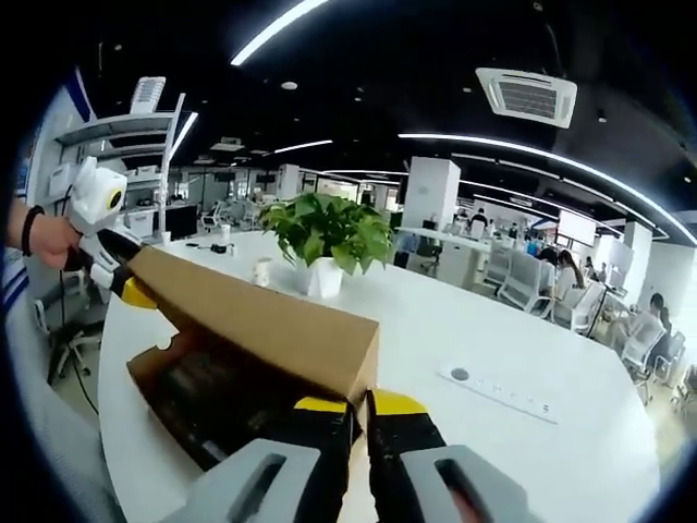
Query: So how much further back is the spot at pixel (x=538, y=314) than the potted plant at (x=321, y=245), then? Answer in a sentence.
Result: The gap is 4.1 ft.
Query: How far away from the viewer does the spot at pixel (x=468, y=156) sit? Tell me briefly.
Result: Depth: 13.8 ft.
Query: I'm trying to figure out how much farther back the spot at pixel (x=374, y=174) is than the spot at pixel (x=222, y=207). Any idea? Tell me briefly.
Result: Looks like 3.1 ft.
Query: Report the point-to-point distance between the potted plant at (x=321, y=245) and the spot at pixel (x=342, y=189). Answer in a sentence.
Result: They're about 18.6 ft apart.
Query: Work out how far the spot at pixel (x=387, y=318) is from the spot at pixel (x=374, y=174). Tell me briefly.
Result: Approximately 18.5 ft.
Query: How far is the spot at pixel (x=342, y=189) from where the picture was taken? Tell me briefly.
Result: Roughly 18.6 ft.
Query: Compute the norm of the vector from the spot at pixel (x=538, y=314) to the spot at pixel (x=222, y=207). Tell me briefly.
Result: About 19.9 ft.
